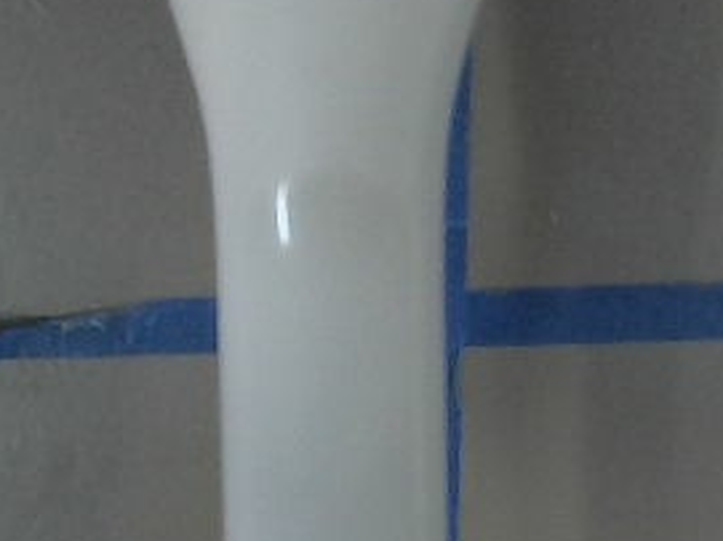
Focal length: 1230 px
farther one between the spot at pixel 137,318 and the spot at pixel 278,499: the spot at pixel 137,318
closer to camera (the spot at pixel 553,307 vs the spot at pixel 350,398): the spot at pixel 350,398
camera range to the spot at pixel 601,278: 193mm
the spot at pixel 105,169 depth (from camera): 183mm
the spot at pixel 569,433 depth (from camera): 204mm
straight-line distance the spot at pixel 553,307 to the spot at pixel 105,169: 72mm
